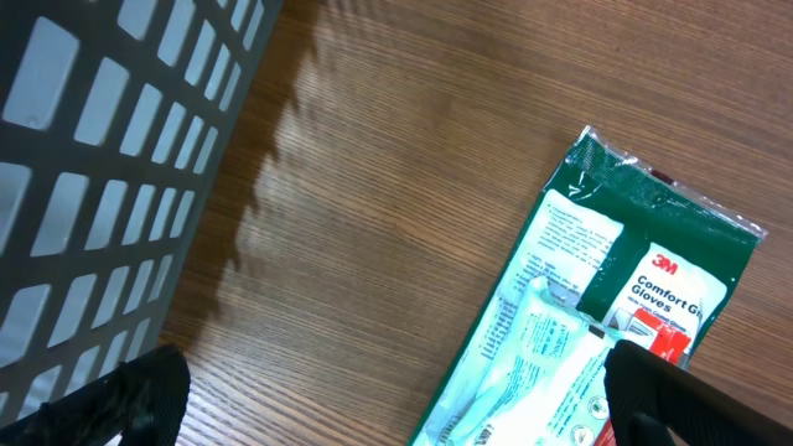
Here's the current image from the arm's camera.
Distance of the green-edged plastic packet at (635, 247) from the gripper fingertips in mm? Number only.
220
